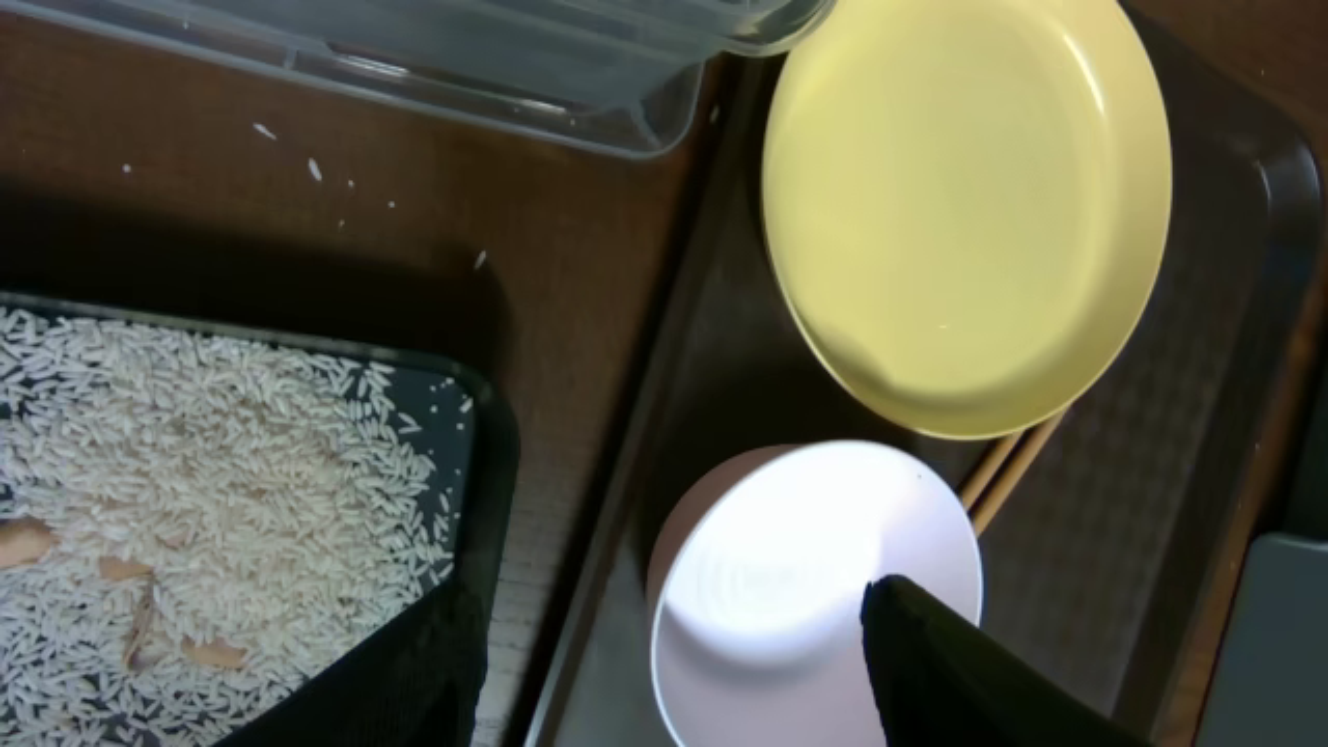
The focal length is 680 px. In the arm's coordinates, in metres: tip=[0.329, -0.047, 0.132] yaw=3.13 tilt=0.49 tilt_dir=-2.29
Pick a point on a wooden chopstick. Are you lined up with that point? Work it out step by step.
Wooden chopstick: at (1017, 449)
Where the gripper would land: (528, 437)
Gap right in the picture ≈ 0.209 m
Gap up in the picture ≈ -0.015 m
Picture right, in the arm's axes = (cos(yaw), sin(yaw)) = (cos(3.13), sin(3.13)) = (-1.000, 0.012)
Picture up, in the arm's axes = (-sin(yaw), cos(yaw)) = (-0.012, -1.000)
Move = gap right * picture right + gap up * picture up = 0.209 * (-1.000, 0.012) + (-0.015) * (-0.012, -1.000) = (-0.209, 0.018) m
Goal = tip + move = (0.329, -0.047) + (-0.209, 0.018) = (0.120, -0.029) m
Distance to move = sqrt((-0.209)^2 + 0.018^2) = 0.210 m
Lined up (within 0.02 m)? 0.210 >= 0.02, so no
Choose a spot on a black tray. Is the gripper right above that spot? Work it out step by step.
Black tray: at (1100, 542)
Where the gripper would land: (528, 437)
Gap right in the picture ≈ 0.264 m
Gap up in the picture ≈ -0.062 m
Picture right, in the arm's axes = (cos(yaw), sin(yaw)) = (cos(3.13), sin(3.13)) = (-1.000, 0.012)
Picture up, in the arm's axes = (-sin(yaw), cos(yaw)) = (-0.012, -1.000)
Move = gap right * picture right + gap up * picture up = 0.264 * (-1.000, 0.012) + (-0.062) * (-0.012, -1.000) = (-0.263, 0.065) m
Goal = tip + move = (0.329, -0.047) + (-0.263, 0.065) = (0.066, 0.018) m
Distance to move = sqrt((-0.263)^2 + 0.065^2) = 0.271 m
Lined up (within 0.02 m)? 0.271 >= 0.02, so no
